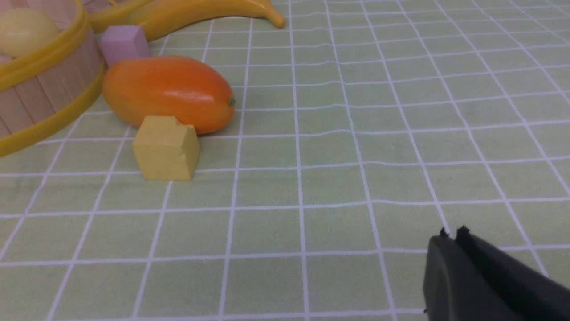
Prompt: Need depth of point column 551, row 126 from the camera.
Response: Around 13.5 in.

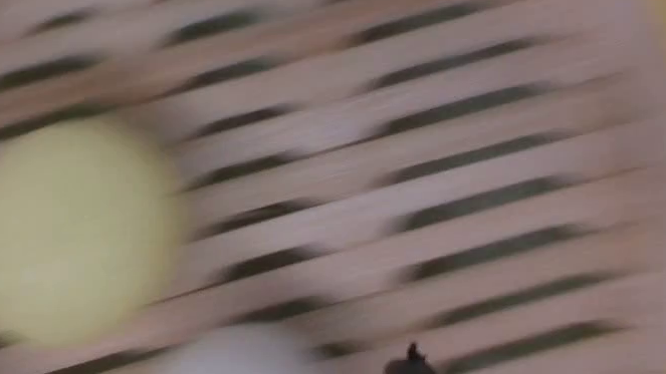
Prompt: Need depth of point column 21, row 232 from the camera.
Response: Around 7.8 in.

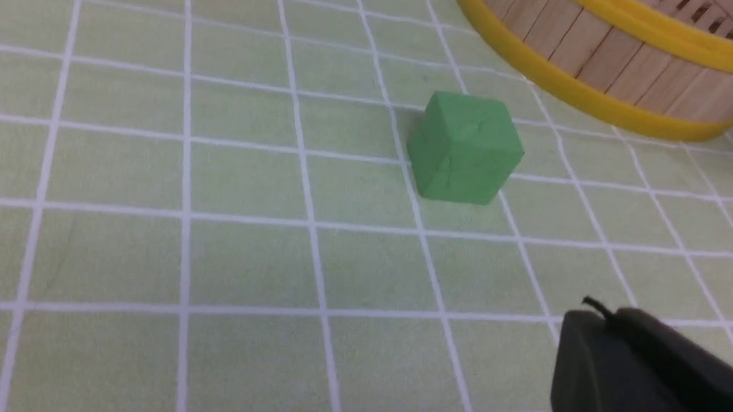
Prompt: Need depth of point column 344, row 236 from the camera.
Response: Around 10.1 in.

